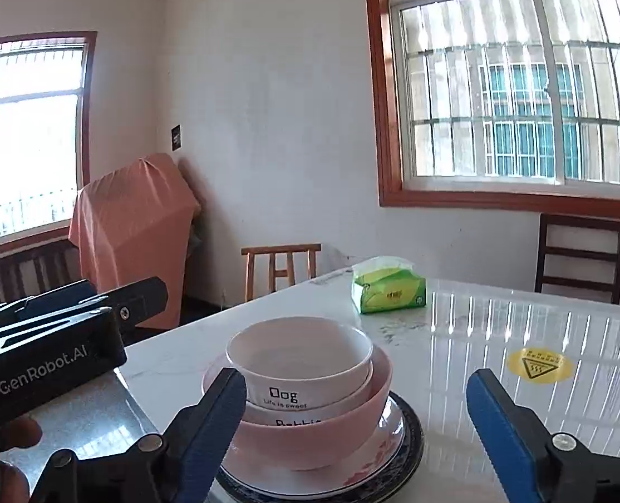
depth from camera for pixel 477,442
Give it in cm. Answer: ~26.2 cm
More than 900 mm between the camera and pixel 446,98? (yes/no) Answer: yes
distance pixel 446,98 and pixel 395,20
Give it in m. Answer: ~0.494 m
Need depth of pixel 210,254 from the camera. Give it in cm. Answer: ~248.2 cm
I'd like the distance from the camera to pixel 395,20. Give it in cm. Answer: ~138.6 cm
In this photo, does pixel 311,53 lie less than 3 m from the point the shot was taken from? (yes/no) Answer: yes
